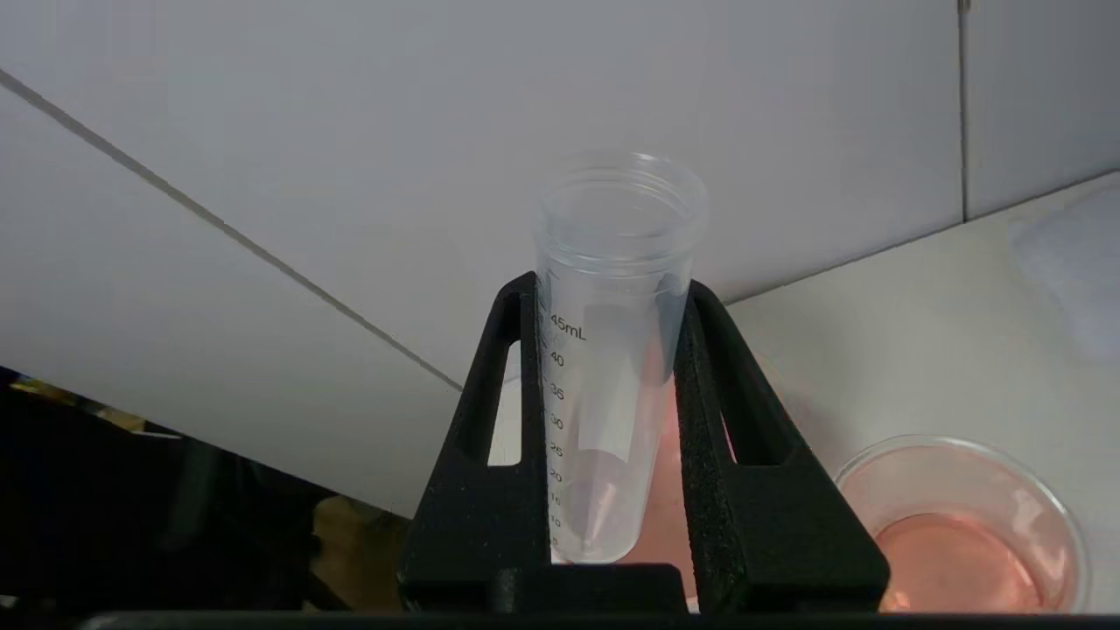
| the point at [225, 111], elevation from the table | 30.4 centimetres. |
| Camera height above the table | 36.4 centimetres. |
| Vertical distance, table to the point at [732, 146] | 14.0 centimetres. |
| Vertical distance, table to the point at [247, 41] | 32.1 centimetres. |
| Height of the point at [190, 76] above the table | 32.5 centimetres. |
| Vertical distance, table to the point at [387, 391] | 4.7 centimetres. |
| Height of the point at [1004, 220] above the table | 0.0 centimetres. |
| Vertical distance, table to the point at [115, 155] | 31.9 centimetres. |
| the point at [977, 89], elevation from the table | 10.3 centimetres. |
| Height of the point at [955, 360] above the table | 0.0 centimetres. |
